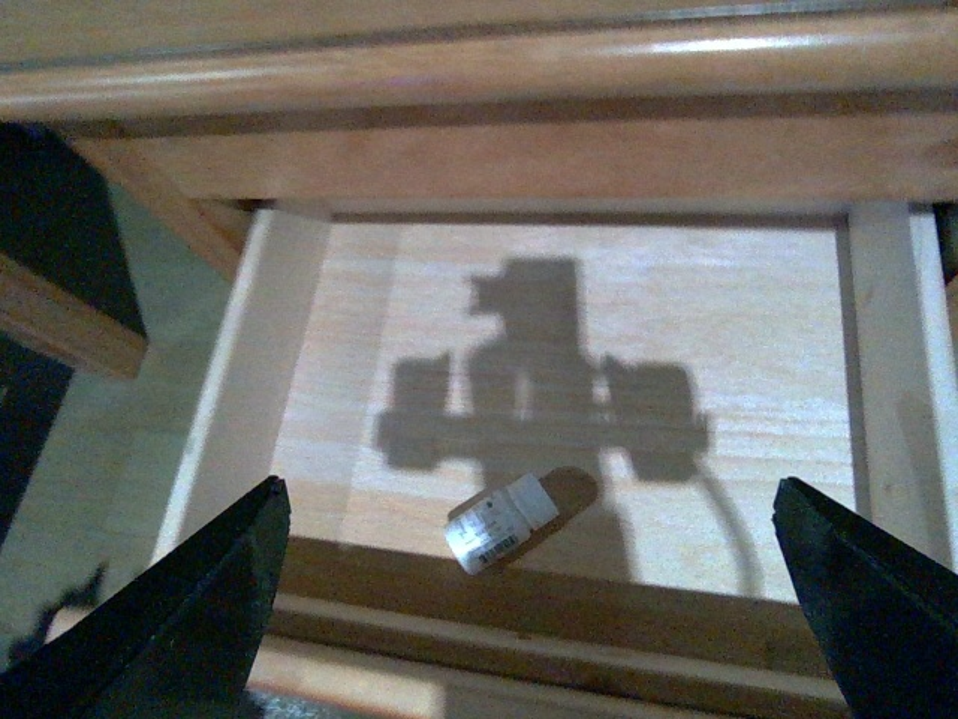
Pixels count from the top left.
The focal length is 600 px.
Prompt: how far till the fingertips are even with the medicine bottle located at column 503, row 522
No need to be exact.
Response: Around 6 inches

